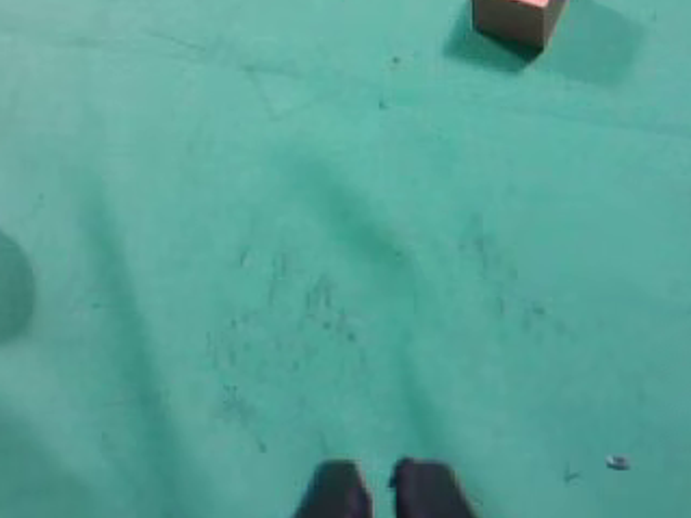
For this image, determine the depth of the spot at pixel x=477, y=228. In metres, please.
0.400 m
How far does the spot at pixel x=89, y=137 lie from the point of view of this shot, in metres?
0.439 m
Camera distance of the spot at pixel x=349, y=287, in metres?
0.399 m
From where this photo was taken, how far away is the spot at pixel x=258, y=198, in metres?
0.418 m
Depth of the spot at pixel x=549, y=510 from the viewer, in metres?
0.363 m
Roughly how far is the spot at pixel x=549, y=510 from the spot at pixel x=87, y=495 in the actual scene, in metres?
0.167 m
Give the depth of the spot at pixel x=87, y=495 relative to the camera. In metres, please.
0.396 m
